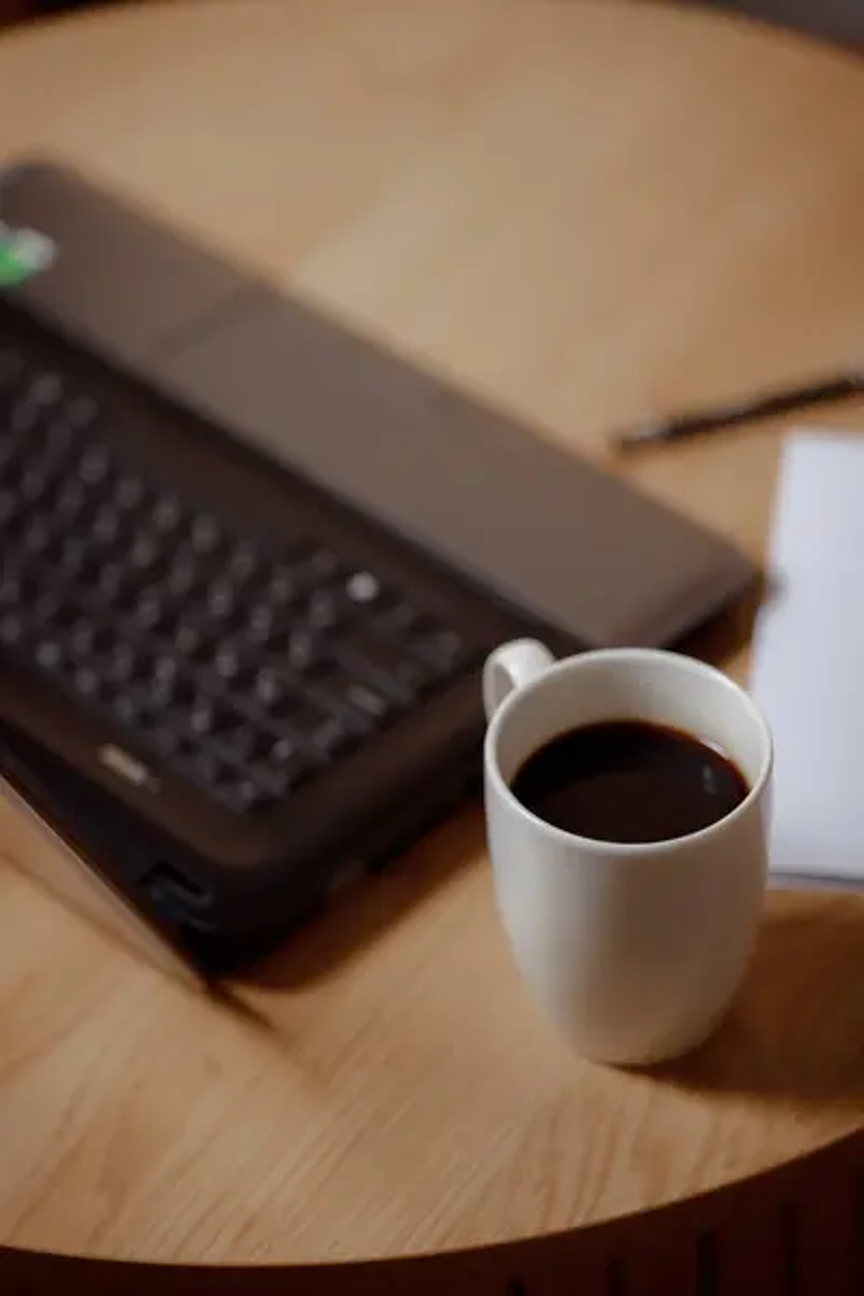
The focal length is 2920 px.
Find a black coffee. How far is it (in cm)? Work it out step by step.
Location: (629, 783)
Opposite edges: (515, 780), (746, 785)
Size in pixels = √((746 - 515)² + (785 - 780)²) = 231 px
Actual size ≈ 6.9 cm
Distance = focal length · actual size / size in pixels = 2920 · 6.9 / 231 = 87.2 cm
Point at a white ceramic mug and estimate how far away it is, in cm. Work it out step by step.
Location: (627, 899)
Opposite edges: (597, 653), (653, 1059)
Size in pixels = √((653 - 597)² + (1059 - 653)²) = 410 px
Actual size ≈ 12.0 cm
Distance = focal length · actual size / size in pixels = 2920 · 12.0 / 410 = 85.5 cm
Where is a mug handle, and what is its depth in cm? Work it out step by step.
Location: (513, 670)
Opposite edges: (484, 698), (543, 644)
Size in pixels = √((543 - 484)² + (698 - 644)²) = 80 px
Actual size ≈ 2.5 cm
Distance = focal length · actual size / size in pixels = 2920 · 2.5 / 80 = 91.2 cm
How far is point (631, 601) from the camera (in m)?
1.02
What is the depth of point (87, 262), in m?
1.24
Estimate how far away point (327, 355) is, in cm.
117.3
